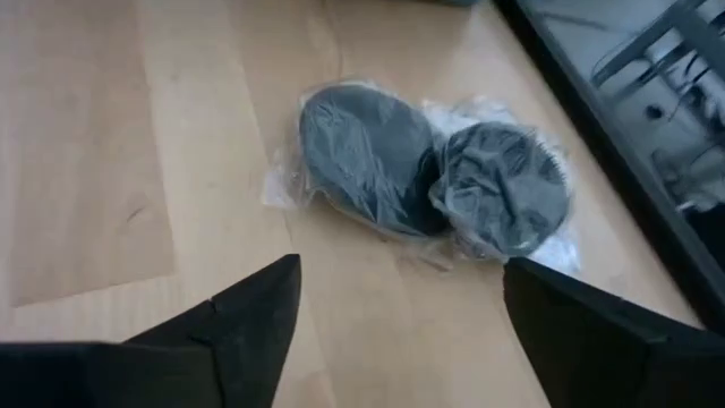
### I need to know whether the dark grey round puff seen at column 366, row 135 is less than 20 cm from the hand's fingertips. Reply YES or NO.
YES

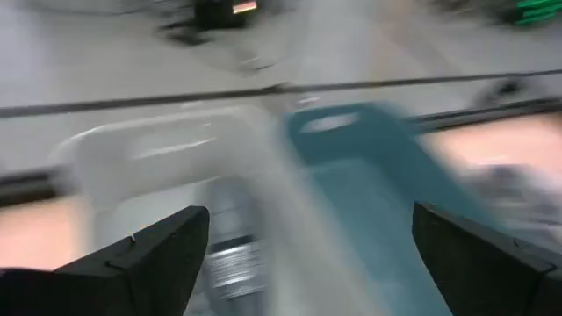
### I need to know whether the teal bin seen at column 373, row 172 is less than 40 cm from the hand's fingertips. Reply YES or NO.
YES

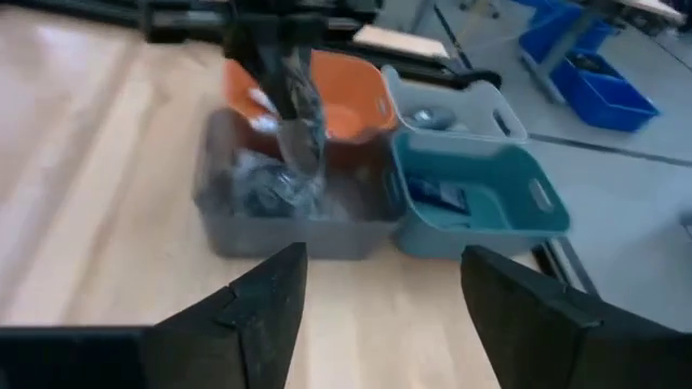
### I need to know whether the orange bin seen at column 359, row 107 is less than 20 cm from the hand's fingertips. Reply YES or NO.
NO

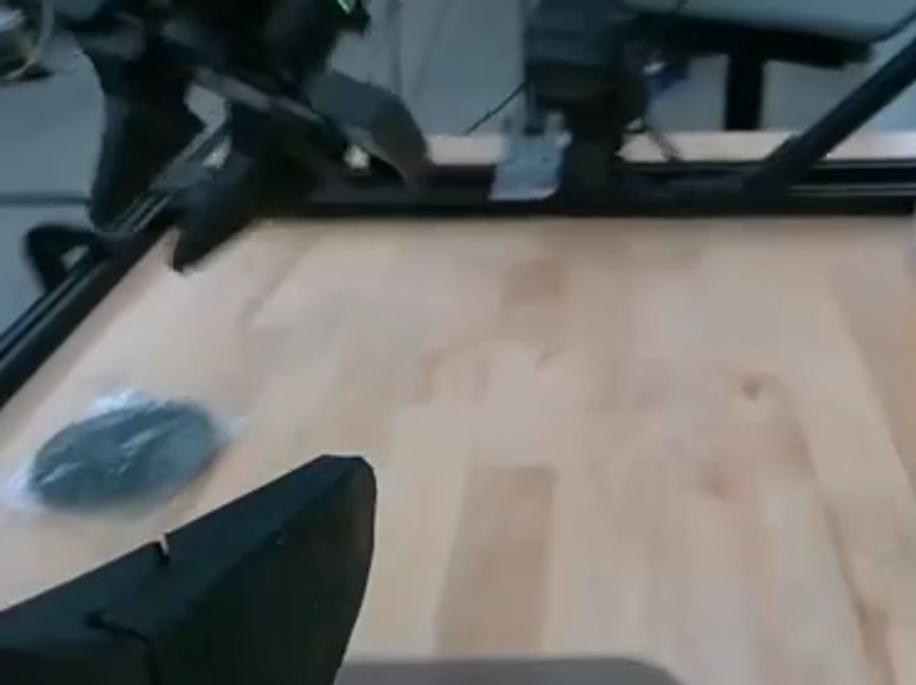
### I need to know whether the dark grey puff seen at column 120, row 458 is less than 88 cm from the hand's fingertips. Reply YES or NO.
YES

